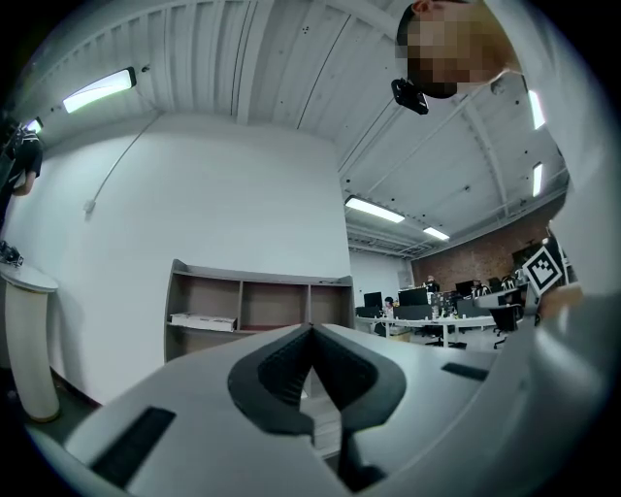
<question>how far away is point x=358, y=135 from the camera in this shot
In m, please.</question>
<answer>Roughly 1.450 metres</answer>
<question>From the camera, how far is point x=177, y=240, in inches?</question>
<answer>Roughly 24.8 inches</answer>
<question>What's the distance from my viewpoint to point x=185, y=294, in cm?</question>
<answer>Roughly 57.2 centimetres</answer>
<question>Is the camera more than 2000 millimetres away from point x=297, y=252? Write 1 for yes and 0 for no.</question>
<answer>0</answer>
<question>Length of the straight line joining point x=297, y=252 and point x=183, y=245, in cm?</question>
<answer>Roughly 64.5 centimetres</answer>
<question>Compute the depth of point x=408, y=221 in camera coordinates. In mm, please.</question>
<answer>Roughly 2959 millimetres</answer>
